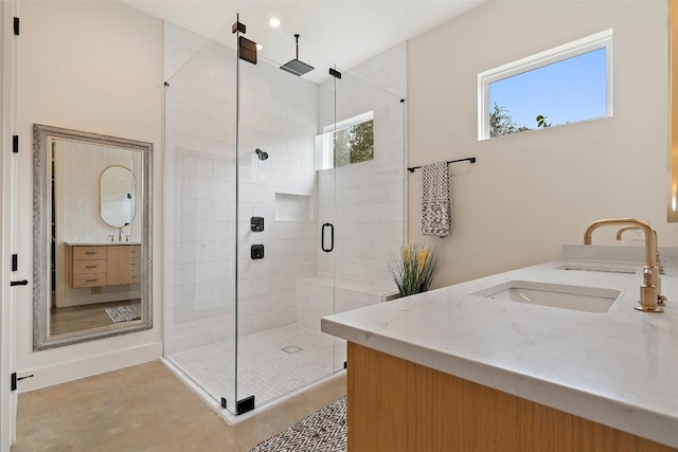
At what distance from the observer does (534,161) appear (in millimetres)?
2463

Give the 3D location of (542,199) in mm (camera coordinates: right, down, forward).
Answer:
(1454, -189, 2414)

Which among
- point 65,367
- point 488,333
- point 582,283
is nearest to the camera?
point 488,333

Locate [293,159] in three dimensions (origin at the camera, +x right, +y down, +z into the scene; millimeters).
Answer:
(-468, -694, 3521)

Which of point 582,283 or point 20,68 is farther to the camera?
point 20,68

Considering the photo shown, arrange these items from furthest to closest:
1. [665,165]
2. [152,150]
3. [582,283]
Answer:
[152,150] > [665,165] > [582,283]

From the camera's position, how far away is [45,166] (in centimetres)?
235

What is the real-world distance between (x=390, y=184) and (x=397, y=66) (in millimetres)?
1181

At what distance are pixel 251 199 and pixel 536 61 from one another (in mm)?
2521

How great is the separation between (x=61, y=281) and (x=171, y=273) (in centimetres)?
72

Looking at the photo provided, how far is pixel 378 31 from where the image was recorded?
3111 millimetres

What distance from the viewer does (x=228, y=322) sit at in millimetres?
2467

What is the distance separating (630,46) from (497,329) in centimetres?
243

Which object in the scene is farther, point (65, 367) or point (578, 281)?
point (65, 367)

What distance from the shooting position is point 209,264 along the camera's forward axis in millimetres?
2695

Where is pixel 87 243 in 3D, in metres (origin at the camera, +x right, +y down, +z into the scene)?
(-1.92, 0.14, 2.58)

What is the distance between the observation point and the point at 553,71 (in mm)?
2521

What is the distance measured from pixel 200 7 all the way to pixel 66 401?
3003 millimetres

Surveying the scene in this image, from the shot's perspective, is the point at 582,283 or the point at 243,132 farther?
the point at 243,132

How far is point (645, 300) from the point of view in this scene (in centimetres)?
84

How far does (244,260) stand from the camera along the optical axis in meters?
3.02

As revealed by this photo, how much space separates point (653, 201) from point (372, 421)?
2.26 m

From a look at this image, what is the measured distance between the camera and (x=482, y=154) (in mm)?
2730
